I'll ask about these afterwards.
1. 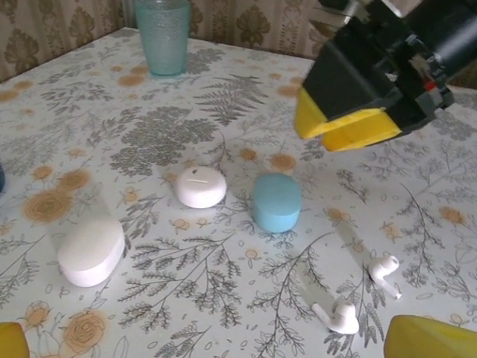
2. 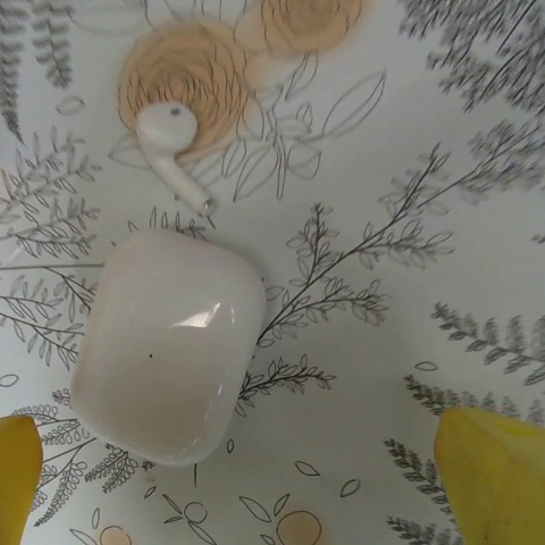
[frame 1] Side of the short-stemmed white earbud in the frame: right.
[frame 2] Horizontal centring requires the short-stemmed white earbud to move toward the right.
